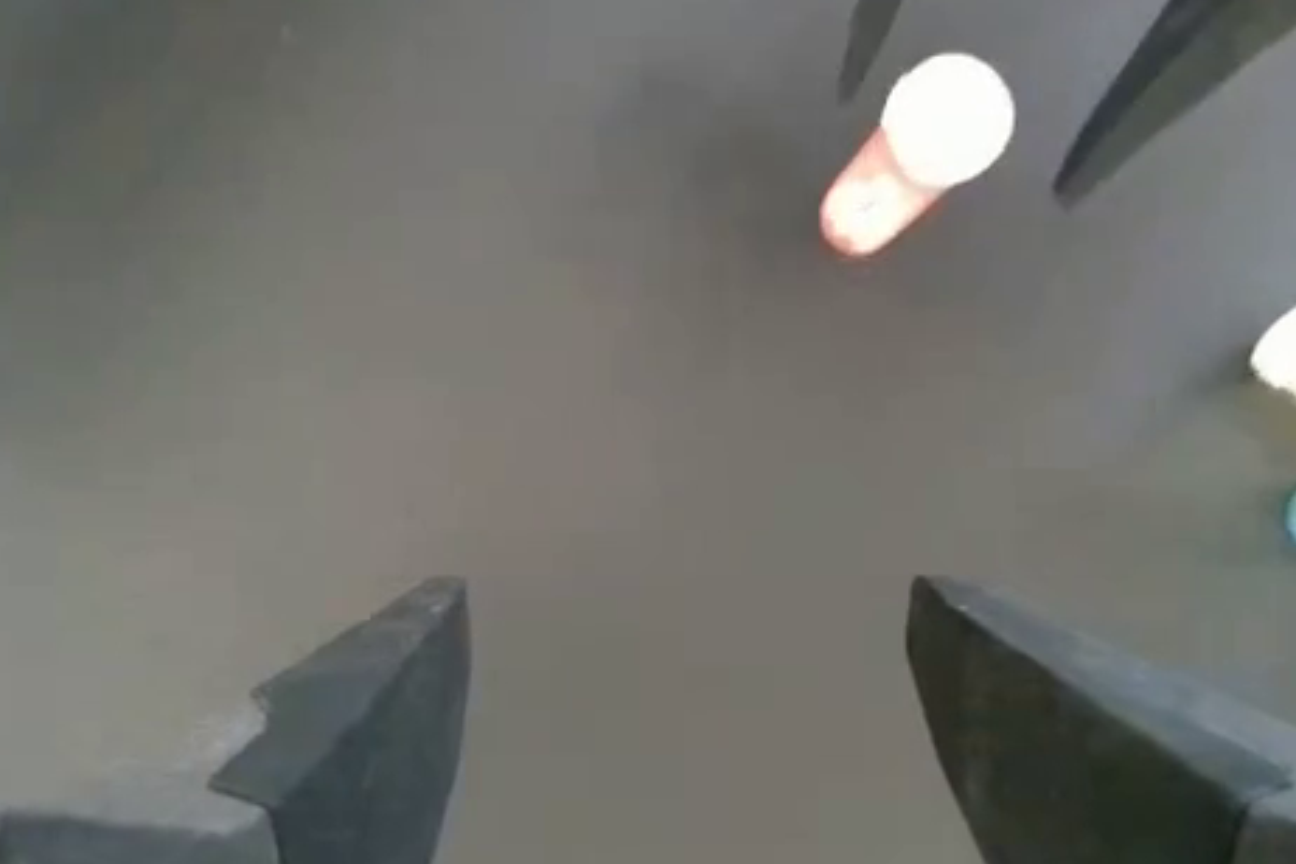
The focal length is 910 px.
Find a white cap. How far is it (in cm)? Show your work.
Location: (946, 113)
Endpoints: (891, 148), (1006, 90)
Apparent size = √((1006 - 891)² + (148 - 90)²) = 129 px
True size ≈ 2.8 cm
Depth = focal length × true size / apparent size = 910 × 2.8 / 129 = 19.8 cm
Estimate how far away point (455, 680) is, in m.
0.097
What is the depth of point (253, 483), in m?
0.239
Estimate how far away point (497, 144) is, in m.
0.259
